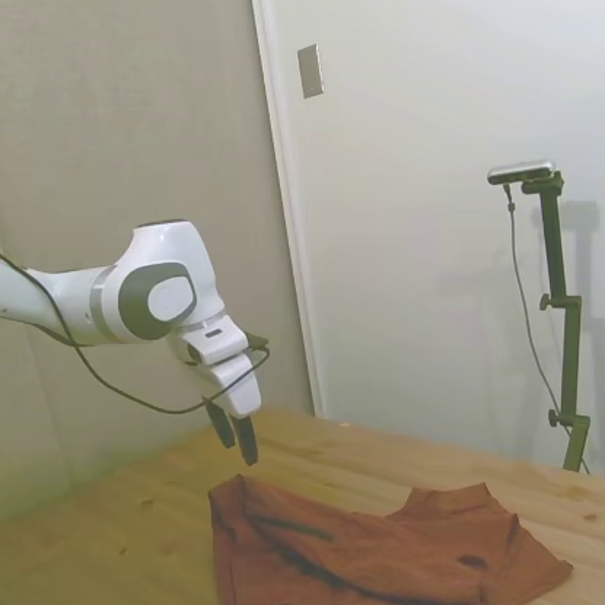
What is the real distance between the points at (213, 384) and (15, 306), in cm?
24.8
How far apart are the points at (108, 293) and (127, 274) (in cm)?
2.9
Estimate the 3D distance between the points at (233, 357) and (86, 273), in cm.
20.1
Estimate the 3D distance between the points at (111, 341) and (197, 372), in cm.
15.4
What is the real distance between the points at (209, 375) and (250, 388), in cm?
7.8
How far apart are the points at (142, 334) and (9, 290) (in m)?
0.145
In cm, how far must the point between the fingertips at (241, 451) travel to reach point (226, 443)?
3.4
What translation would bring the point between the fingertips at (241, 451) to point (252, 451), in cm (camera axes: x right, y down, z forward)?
2.3, -0.7, -3.8
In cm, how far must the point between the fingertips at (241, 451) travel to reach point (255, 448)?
4.7
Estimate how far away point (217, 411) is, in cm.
84.9
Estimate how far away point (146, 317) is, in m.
0.638
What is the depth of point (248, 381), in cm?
72.2
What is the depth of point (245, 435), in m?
0.790
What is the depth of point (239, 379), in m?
0.716
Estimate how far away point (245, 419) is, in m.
0.781
